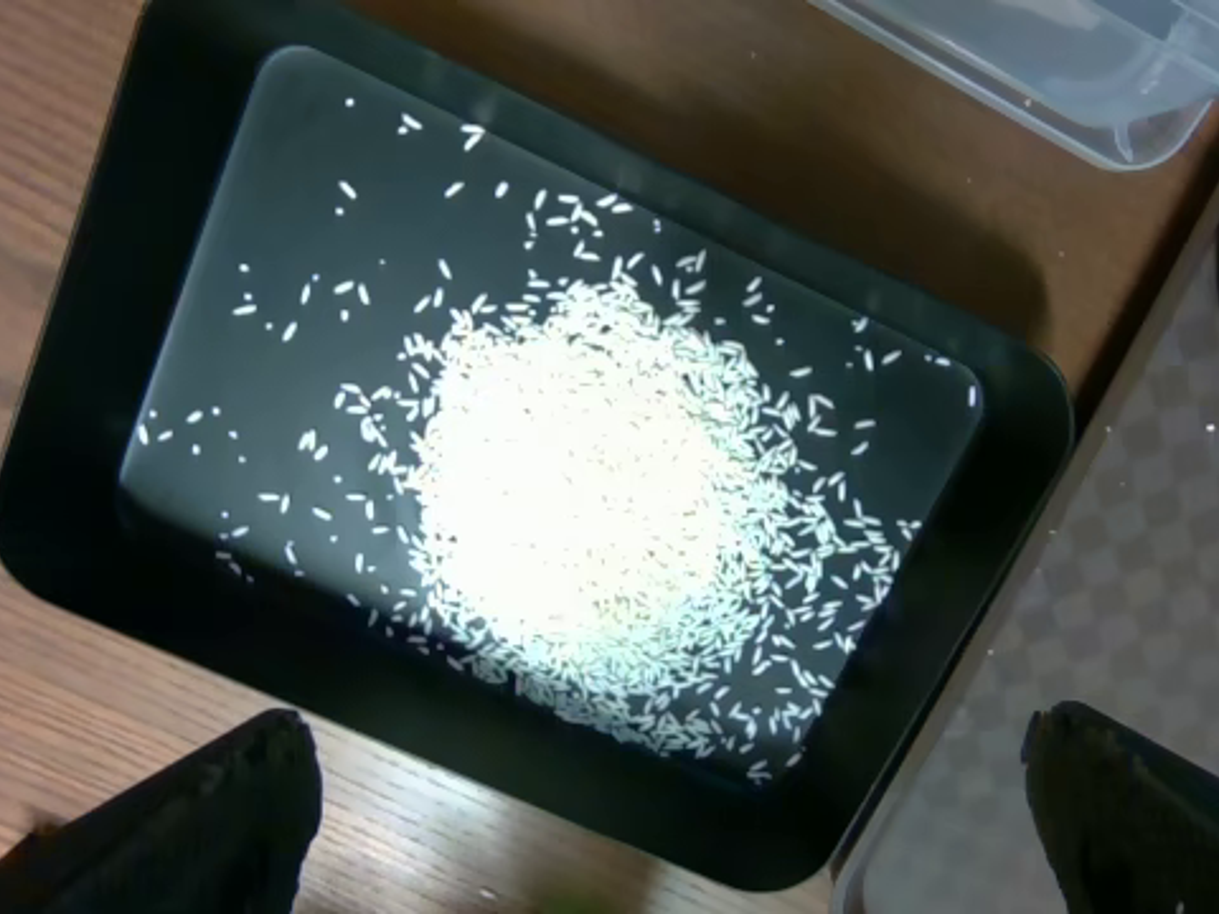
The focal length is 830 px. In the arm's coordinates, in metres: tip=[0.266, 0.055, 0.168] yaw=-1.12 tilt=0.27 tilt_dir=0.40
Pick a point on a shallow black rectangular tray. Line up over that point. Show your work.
Shallow black rectangular tray: pixel (747, 836)
Where the gripper would land: (656, 466)
Error right in the picture ≈ 0.032 m
Error up in the picture ≈ -0.124 m
Picture right, in the arm's axes = (cos(yaw), sin(yaw)) = (cos(-1.12), sin(-1.12)) = (0.436, -0.900)
Picture up, in the arm's axes = (-sin(yaw), cos(yaw)) = (0.900, 0.436)
Move = error right × picture right + error up × picture up = 0.032 × (0.436, -0.900) + (-0.124) × (0.900, 0.436) = (-0.098, -0.083) m
New position = tip + move = (0.266, 0.055) + (-0.098, -0.083) = (0.168, -0.028) m
Length of the move = √((-0.098)² + (-0.083)²) = 0.128 m
Lined up before moving (within 0.02 m)? 0.128 ≥ 0.02, so no
